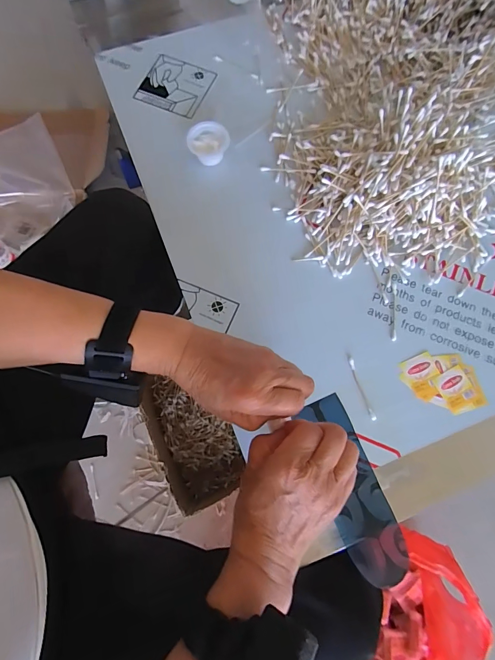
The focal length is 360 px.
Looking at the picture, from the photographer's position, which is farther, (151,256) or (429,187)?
(151,256)

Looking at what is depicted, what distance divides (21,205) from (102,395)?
0.818 metres

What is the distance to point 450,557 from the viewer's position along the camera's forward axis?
607mm

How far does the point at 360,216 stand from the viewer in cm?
42.2

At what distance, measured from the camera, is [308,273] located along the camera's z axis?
1.455 feet

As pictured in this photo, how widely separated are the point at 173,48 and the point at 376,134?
335 mm

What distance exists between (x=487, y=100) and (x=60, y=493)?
72.0cm

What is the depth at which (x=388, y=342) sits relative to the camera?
425 mm

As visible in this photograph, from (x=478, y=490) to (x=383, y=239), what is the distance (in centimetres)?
70.0

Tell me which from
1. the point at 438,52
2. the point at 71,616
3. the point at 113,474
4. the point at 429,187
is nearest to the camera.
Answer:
the point at 71,616

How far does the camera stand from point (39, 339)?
0.866 ft

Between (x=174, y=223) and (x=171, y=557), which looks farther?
(x=174, y=223)

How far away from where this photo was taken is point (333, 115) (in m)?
0.496

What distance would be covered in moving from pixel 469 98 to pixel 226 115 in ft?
1.098

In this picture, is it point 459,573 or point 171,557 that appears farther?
point 459,573

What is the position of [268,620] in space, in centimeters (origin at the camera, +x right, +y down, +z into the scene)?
(1.2, 17.5, 21.4)

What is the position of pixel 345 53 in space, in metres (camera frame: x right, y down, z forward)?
(0.143, -0.402, 0.519)

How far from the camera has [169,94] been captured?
19.93 inches

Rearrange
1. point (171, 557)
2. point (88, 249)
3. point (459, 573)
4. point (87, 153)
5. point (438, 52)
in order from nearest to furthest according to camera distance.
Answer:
1. point (171, 557)
2. point (88, 249)
3. point (438, 52)
4. point (459, 573)
5. point (87, 153)

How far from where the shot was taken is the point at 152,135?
1.595ft

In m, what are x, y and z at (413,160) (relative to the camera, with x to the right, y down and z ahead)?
(0.189, -0.193, 0.404)

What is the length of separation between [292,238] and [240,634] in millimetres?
388

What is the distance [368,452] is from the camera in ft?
1.291
